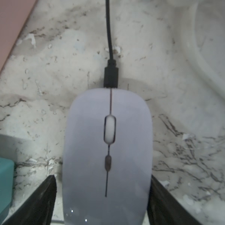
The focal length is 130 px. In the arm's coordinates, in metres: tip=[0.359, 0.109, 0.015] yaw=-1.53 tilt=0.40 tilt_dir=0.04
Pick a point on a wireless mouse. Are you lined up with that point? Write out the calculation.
Wireless mouse: pixel (107, 155)
Spot straight below the gripper: (97, 183)
Offset right in the image ≈ 0.005 m
Offset up in the image ≈ 0.027 m
Image right, in the arm's axes = (cos(yaw), sin(yaw)) = (cos(-1.53), sin(-1.53)) = (0.041, -0.999)
Image up, in the arm's axes = (-sin(yaw), cos(yaw)) = (0.999, 0.041)
Move = offset right × image right + offset up × image up = 0.005 × (0.041, -0.999) + 0.027 × (0.999, 0.041) = (0.027, -0.004) m
Target = tip + move = (0.359, 0.109) + (0.027, -0.004) = (0.386, 0.105) m
Distance to move = √(0.027² + (-0.004)²) = 0.027 m
Lined up (within 0.02 m)? 0.027 ≥ 0.02, so no
